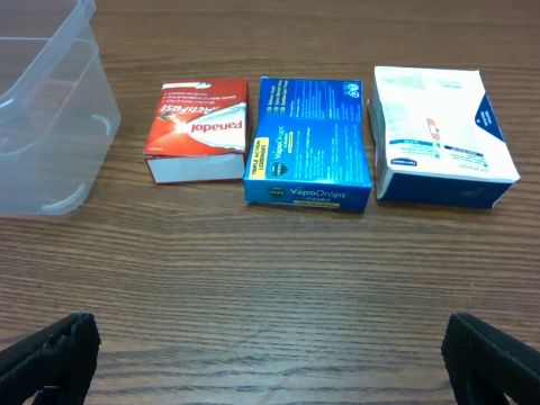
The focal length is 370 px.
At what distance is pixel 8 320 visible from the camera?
0.691 feet

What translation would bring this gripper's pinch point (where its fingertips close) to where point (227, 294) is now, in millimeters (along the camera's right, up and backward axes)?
(-24, -20, -123)

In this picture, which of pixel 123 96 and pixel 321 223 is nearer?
pixel 321 223

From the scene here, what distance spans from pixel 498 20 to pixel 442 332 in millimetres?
377

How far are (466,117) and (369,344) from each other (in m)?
0.171

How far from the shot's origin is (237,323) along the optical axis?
20.8cm

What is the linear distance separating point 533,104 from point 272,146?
0.243 metres

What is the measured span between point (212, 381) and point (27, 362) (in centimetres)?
13.6

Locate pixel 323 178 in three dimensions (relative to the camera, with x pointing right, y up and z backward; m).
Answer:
(0.034, 0.015, -0.233)

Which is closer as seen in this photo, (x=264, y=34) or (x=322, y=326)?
(x=322, y=326)

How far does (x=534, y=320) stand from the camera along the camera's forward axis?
205 millimetres

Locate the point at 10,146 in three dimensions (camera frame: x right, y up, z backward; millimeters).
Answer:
(-140, 30, -194)

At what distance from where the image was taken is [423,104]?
26.3cm

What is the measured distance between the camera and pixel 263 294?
218mm

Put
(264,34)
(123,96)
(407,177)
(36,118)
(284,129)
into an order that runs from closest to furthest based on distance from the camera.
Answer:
1. (36,118)
2. (407,177)
3. (284,129)
4. (123,96)
5. (264,34)

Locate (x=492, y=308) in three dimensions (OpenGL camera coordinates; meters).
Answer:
(0.128, -0.061, -0.210)

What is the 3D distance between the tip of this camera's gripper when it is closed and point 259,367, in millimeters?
112

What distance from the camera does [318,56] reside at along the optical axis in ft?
1.209

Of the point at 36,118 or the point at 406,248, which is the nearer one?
the point at 36,118

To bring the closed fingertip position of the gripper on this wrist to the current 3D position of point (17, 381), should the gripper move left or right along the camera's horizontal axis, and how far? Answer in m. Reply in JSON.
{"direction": "left", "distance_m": 0.046}

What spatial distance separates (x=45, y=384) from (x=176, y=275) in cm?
15.2

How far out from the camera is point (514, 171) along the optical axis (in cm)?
22.4

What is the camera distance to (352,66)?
1.168 feet

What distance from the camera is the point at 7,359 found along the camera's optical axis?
0.067 meters

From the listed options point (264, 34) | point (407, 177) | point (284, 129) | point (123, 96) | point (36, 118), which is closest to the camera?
point (36, 118)

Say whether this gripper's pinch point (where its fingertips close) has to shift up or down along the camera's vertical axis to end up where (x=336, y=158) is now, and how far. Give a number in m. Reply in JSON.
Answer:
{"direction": "up", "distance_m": 0.064}

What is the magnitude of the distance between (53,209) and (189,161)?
0.097 meters
